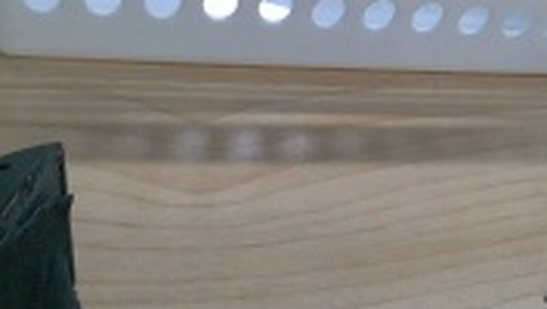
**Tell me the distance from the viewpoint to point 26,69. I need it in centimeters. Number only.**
17.8

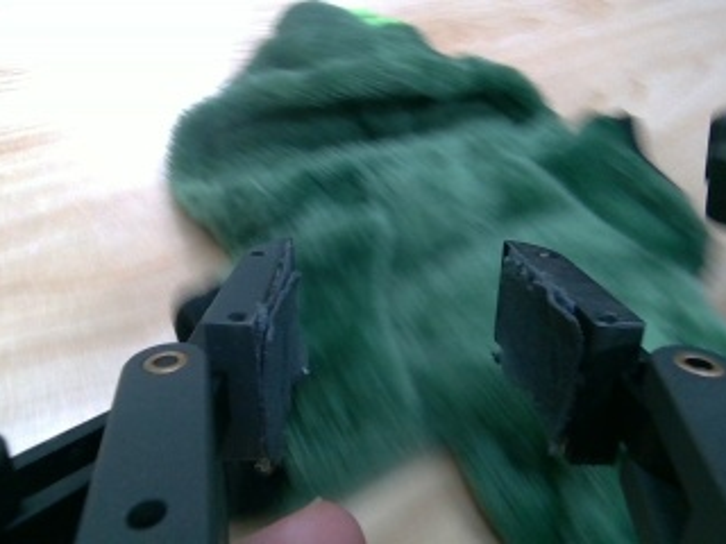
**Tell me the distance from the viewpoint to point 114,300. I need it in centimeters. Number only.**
13.1

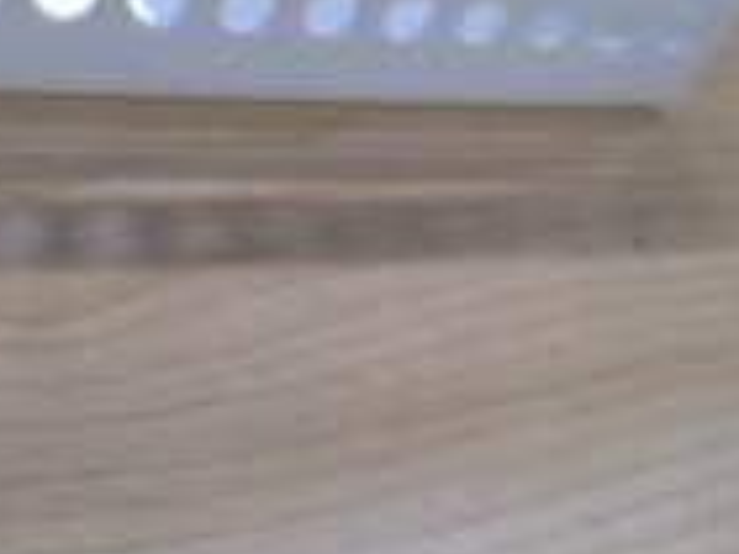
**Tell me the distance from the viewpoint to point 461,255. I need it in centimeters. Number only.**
19.3

